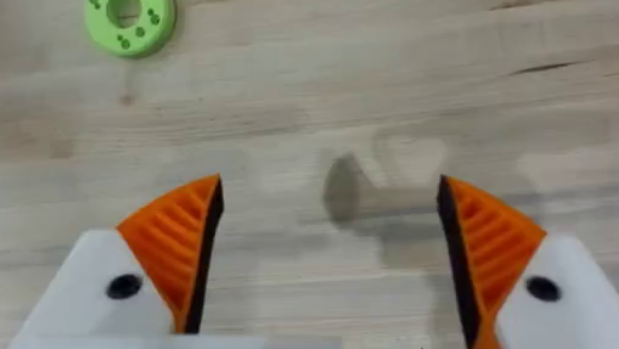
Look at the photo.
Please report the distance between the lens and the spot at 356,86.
about 0.424 m
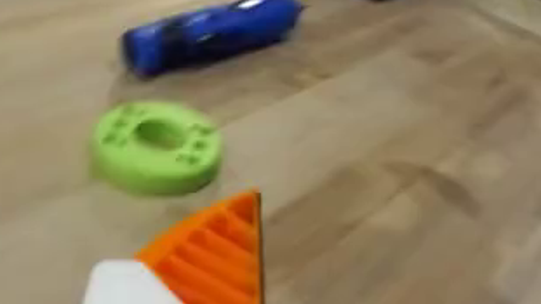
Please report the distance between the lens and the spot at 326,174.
about 0.486 m
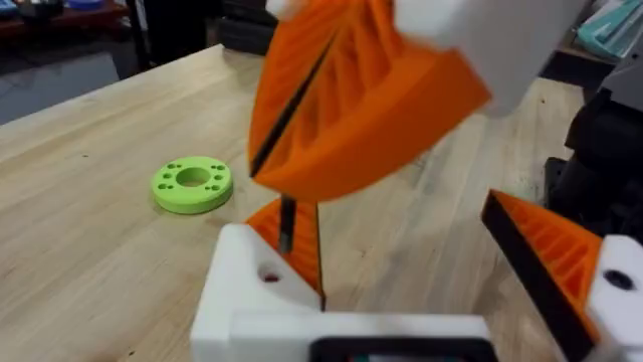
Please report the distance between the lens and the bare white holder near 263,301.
about 0.107 m
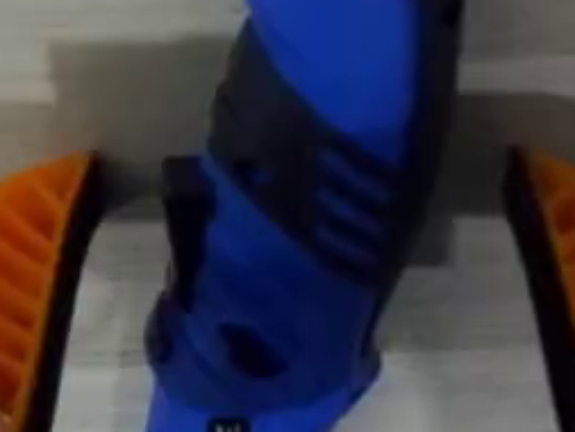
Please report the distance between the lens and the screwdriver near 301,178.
about 0.178 m
